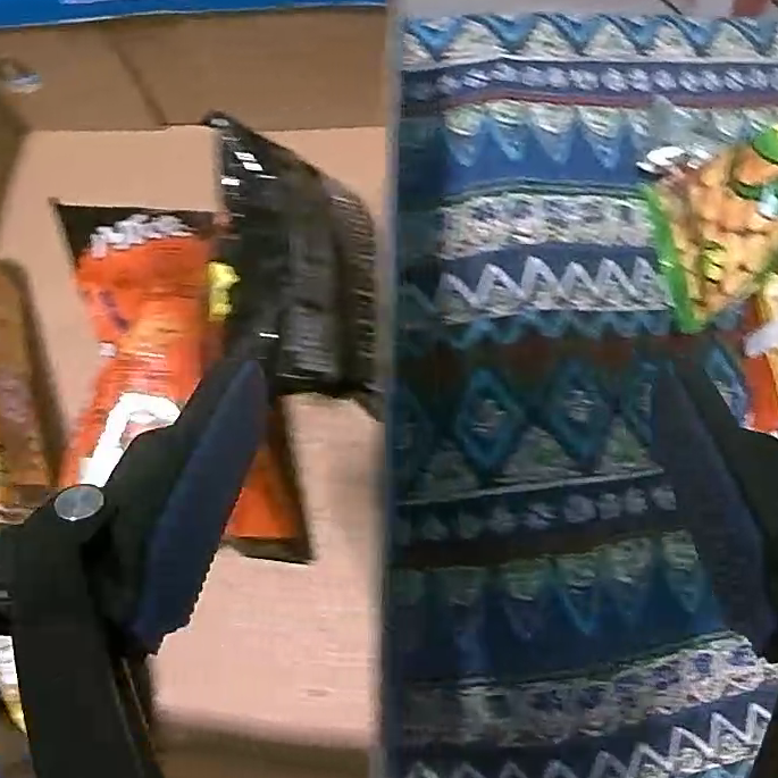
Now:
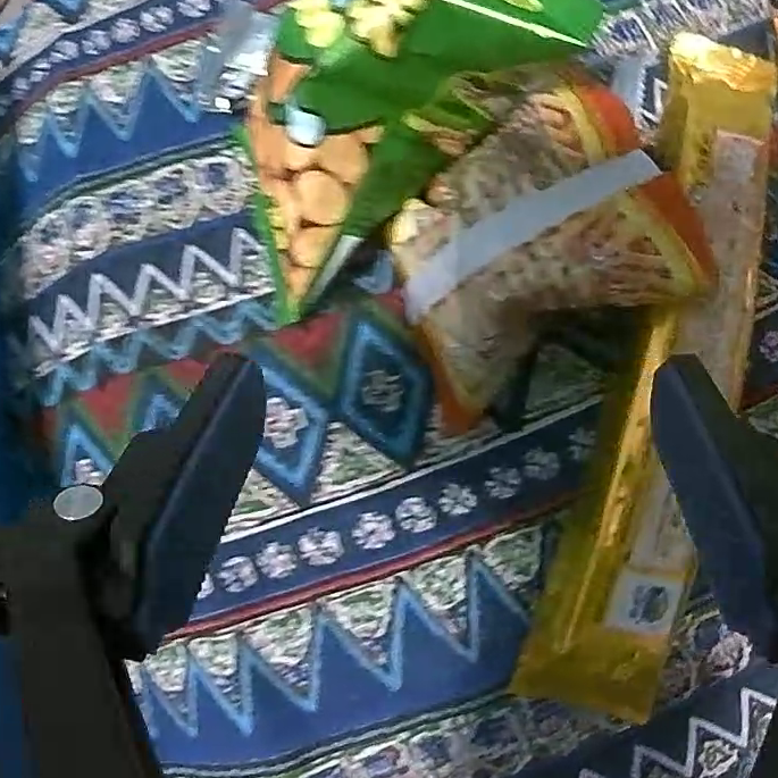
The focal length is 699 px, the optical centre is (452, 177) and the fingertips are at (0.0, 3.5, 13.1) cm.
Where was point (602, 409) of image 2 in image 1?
out of view
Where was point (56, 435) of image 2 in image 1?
[461, 373]
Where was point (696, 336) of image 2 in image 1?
out of view
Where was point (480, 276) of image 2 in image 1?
out of view
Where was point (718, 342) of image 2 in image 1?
out of view
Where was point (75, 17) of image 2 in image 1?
[513, 49]
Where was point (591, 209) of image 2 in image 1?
out of view
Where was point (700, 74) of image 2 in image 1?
out of view
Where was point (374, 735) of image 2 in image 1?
[668, 648]
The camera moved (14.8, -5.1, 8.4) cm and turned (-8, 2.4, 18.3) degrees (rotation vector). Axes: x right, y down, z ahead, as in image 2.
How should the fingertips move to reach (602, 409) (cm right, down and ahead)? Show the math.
Same point in image 1: out of view, so can't triangulate
Depth ≈ 20.5 cm
Right of the camera ≈ 4.7 cm
Down from the camera ≈ 7.2 cm
Offset = (right, down, depth) - fingertips = (4.7, 7.2, 20.5) - (0.0, 3.5, 13.1) = (4.7, 3.7, 7.4) cm
If I closed now, would that point be between the fingertips? no
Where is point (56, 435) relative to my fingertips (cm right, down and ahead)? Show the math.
Same point in image 1: (461, 373)
Lens distortion: too large to triangulate
Depth ≈ 20.1 cm
Right of the camera ≈ -13.7 cm
Down from the camera ≈ 8.9 cm
Offset = (right, down, depth) - fingertips = (-13.7, 8.9, 20.1) - (0.0, 3.5, 13.1) = (-13.7, 5.4, 7.0) cm
If I closed now, would that point be between the fingertips? no
